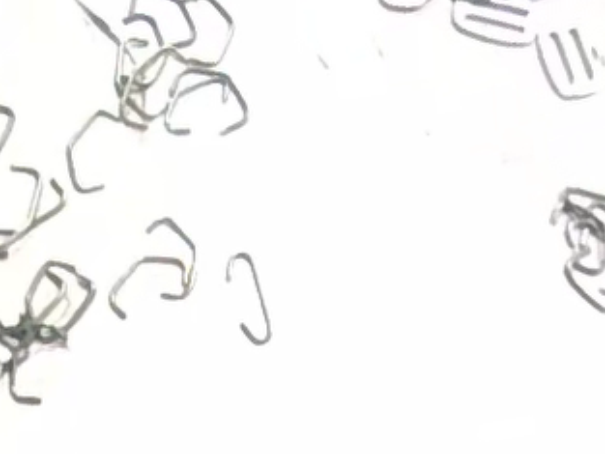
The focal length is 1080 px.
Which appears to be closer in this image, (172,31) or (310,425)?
(310,425)

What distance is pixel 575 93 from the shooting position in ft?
1.432

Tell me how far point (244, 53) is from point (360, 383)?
0.469 ft

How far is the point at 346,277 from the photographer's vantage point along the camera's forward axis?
0.408 meters

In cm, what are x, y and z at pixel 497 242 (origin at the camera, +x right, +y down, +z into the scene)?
(7.5, 0.6, 41.5)

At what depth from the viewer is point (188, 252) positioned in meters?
0.409

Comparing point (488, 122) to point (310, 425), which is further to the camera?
point (488, 122)

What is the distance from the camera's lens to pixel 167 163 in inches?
16.64

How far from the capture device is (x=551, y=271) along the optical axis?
0.409 meters

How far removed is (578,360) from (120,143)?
0.192 m

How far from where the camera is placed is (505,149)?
428 millimetres

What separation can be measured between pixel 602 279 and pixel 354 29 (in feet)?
0.460

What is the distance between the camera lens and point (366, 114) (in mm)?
431

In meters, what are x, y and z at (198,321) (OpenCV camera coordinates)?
(-0.039, 0.035, 0.401)

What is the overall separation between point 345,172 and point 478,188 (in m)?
0.053

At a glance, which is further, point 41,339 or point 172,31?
point 172,31

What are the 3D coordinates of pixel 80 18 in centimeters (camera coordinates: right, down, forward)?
(-9.3, -8.7, 44.4)

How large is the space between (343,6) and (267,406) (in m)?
0.169

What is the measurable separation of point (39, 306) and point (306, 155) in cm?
11.8

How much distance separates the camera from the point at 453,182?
16.67 inches

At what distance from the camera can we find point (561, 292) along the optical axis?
1.330 feet
